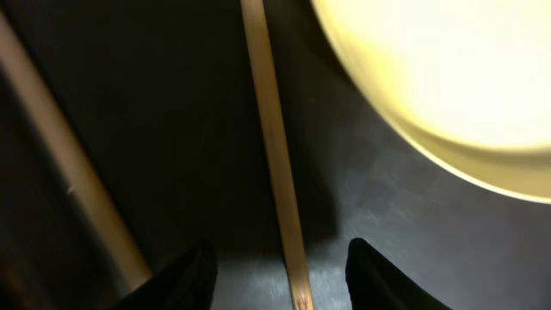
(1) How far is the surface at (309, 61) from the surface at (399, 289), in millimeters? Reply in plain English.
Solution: As the crow flies, the surface at (309, 61) to the surface at (399, 289) is 73 millimeters.
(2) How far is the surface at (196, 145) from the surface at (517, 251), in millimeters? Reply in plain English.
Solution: As the crow flies, the surface at (196, 145) to the surface at (517, 251) is 134 millimeters.
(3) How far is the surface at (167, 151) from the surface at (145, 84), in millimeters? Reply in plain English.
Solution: As the crow flies, the surface at (167, 151) to the surface at (145, 84) is 23 millimeters.
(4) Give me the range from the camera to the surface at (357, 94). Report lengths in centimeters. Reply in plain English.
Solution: Relative to the camera, the surface at (357, 94) sits at a depth of 9.9 centimeters.
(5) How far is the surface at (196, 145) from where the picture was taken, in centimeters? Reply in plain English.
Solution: From the lens, the surface at (196, 145) is about 9.6 centimeters away.
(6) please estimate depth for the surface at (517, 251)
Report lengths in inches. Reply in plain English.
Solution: The camera sees the surface at (517, 251) at a depth of 4.4 inches.
